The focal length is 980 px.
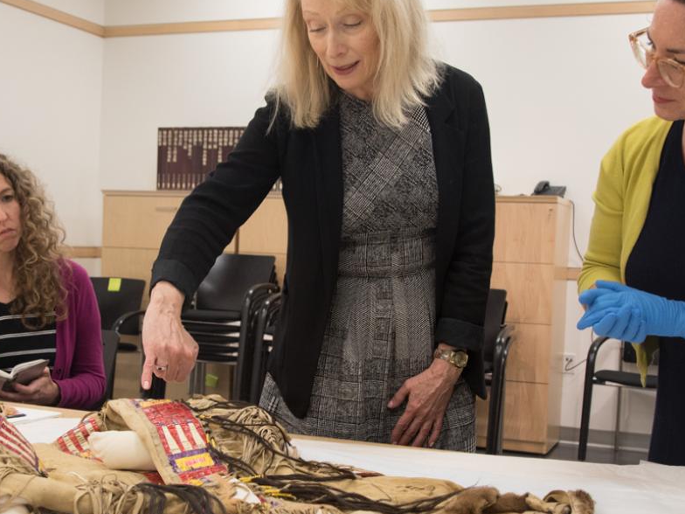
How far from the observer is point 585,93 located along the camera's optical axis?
566cm

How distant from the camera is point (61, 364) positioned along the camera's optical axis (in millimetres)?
2505

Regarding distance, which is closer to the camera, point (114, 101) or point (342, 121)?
point (342, 121)

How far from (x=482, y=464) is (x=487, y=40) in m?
4.60

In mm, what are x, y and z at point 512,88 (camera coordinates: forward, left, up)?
(5789, -972, 971)

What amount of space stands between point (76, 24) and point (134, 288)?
203cm

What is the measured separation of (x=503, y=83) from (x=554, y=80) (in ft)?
0.93

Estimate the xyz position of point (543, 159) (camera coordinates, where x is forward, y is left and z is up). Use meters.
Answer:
(5.74, -1.14, 0.56)

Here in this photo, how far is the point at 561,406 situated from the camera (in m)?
5.72

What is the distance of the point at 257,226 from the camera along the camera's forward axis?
5.58 metres

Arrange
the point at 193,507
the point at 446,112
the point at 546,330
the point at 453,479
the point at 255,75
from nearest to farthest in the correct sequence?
the point at 193,507
the point at 453,479
the point at 446,112
the point at 546,330
the point at 255,75

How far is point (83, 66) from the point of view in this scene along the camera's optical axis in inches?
252

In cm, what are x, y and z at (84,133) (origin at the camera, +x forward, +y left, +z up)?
(644, 173, 83)

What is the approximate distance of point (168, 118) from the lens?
6.46m

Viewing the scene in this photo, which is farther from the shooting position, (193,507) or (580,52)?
(580,52)

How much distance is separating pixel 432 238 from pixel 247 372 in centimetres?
286

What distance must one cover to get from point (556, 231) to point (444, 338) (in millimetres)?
3483

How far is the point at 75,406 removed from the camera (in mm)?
2380

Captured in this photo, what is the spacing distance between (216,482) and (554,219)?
162 inches

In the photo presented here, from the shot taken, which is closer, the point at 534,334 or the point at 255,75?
the point at 534,334

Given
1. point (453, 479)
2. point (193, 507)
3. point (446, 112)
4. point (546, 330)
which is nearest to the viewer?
point (193, 507)

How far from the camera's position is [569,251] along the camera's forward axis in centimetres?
567

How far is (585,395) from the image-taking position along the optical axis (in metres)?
4.35
